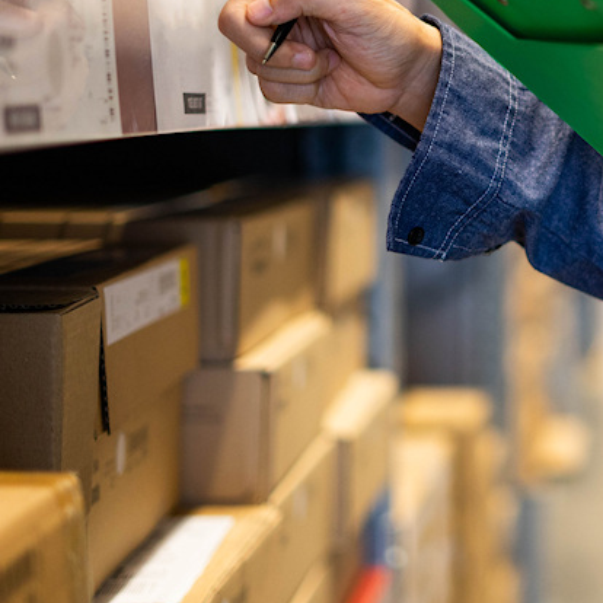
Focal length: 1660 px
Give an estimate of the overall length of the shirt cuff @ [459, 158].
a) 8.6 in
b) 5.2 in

b) 5.2 in

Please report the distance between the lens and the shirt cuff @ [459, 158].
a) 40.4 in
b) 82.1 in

a) 40.4 in

